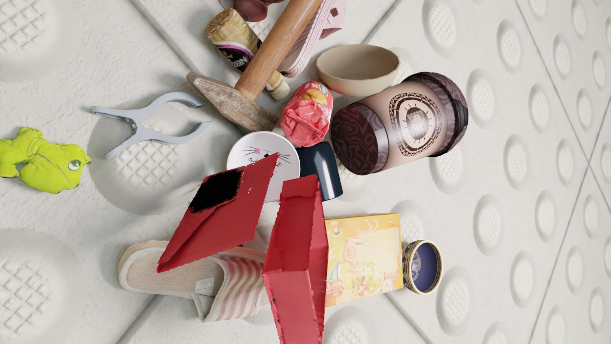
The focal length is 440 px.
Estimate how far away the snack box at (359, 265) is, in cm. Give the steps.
Edges: (364, 215), (364, 297)
Real span across the line of sight ≈ 15.1 cm
Apparent span = 297 − 215 = 82 px
Distance from the camera = focal length × real span ÷ apparent span = 440 × 15.1 ÷ 82 = 81.0 cm
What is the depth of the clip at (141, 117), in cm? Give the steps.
Edges: (91, 107), (211, 123)
Real span across the line of sight ≈ 17.1 cm
Apparent span = √((211 − 91)² + (123 − 107)²) = 121 px
Distance from the camera = focal length × real span ÷ apparent span = 440 × 17.1 ÷ 121 = 62.2 cm
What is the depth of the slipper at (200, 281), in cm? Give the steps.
Edges: (118, 279), (266, 291)
Real span across the line of sight ≈ 21.5 cm
Apparent span = √((266 − 118)² + (291 − 279)²) = 148 px
Distance from the camera = focal length × real span ÷ apparent span = 440 × 21.5 ÷ 148 = 63.9 cm
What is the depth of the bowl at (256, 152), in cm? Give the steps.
Edges: (246, 134), (296, 178)
Real span across the line of sight ≈ 10.6 cm
Apparent span = √((296 − 246)² + (178 − 134)²) = 67 px
Distance from the camera = focal length × real span ÷ apparent span = 440 × 10.6 ÷ 67 = 69.6 cm
